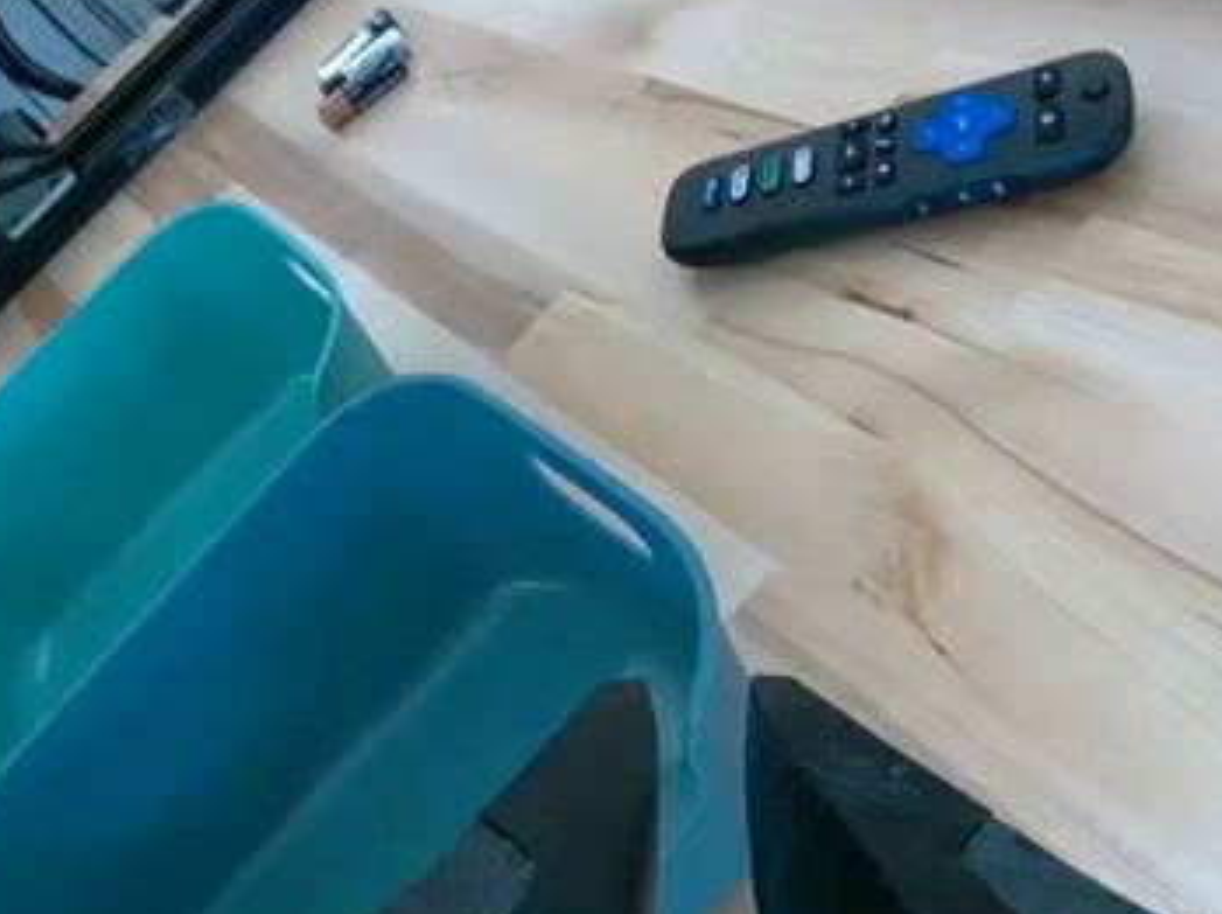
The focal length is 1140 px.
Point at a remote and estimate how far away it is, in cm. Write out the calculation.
Location: (1024, 131)
Edge pixels: (664, 233), (1132, 101)
Apparent size = √((1132 - 664)² + (233 - 101)²) = 486 px
Actual size ≈ 13.8 cm
Distance = focal length · actual size / apparent size = 1140 · 13.8 / 486 = 32.4 cm
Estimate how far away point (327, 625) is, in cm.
31.5
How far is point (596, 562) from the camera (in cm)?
30.2
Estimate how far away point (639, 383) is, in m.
0.365
